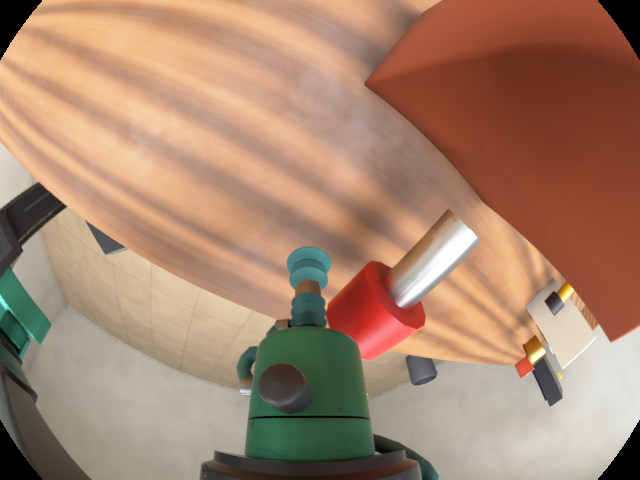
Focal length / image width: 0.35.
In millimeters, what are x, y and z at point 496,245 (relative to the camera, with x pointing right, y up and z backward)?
(202, -6, -197)

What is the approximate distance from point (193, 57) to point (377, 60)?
0.402 feet

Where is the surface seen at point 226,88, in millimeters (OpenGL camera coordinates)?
(-61, 99, -112)

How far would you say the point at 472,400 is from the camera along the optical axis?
1631 millimetres

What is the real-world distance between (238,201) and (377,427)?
3831 millimetres

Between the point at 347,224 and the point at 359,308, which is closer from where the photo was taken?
the point at 359,308

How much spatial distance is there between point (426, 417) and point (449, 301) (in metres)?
3.066

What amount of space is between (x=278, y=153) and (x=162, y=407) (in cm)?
332.4

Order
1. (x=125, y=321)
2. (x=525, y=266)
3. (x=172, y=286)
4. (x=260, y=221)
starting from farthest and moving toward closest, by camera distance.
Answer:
1. (x=125, y=321)
2. (x=172, y=286)
3. (x=525, y=266)
4. (x=260, y=221)

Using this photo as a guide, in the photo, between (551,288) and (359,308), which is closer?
(359,308)

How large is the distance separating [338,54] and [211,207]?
0.144m

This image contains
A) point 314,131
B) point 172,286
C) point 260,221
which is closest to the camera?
point 314,131

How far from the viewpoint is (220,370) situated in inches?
84.22

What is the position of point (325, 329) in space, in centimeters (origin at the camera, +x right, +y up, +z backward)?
(0.2, -2.9, -6.8)

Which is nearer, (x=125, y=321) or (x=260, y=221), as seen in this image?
(x=260, y=221)

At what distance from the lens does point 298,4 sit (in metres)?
0.081

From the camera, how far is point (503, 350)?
1.399 feet

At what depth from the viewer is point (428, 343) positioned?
0.307 metres

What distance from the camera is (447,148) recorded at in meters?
0.116

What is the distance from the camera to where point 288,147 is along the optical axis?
0.139 metres

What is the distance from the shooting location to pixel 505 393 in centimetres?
134.3

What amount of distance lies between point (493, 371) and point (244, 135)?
2.935 m

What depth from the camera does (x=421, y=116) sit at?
0.098 m
